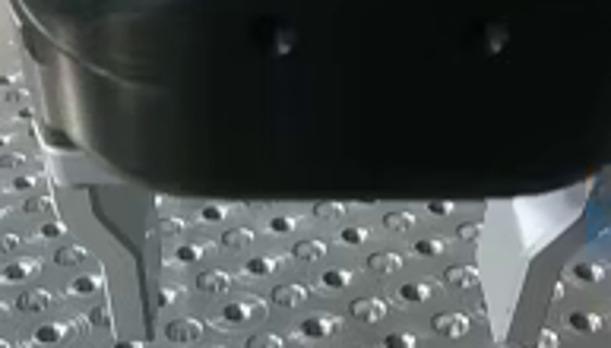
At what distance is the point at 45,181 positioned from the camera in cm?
28.2

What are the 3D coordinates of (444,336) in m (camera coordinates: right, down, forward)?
(0.032, 0.038, 0.223)

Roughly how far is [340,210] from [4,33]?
0.18 meters

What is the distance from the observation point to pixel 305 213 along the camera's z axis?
26.7 centimetres

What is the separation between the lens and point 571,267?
24.7 centimetres

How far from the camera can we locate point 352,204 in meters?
0.27

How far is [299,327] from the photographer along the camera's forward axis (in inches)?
8.88

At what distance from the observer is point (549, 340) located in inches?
8.84

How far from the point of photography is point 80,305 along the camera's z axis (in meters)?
0.23

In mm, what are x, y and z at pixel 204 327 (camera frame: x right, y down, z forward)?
(-24, 36, 225)

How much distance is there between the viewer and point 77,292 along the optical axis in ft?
0.78

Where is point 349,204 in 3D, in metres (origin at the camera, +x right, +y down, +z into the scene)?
(0.012, 0.008, 0.271)

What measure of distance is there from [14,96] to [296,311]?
0.501 ft

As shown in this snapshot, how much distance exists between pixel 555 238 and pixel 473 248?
0.10 meters

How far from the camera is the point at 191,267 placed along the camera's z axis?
0.807ft
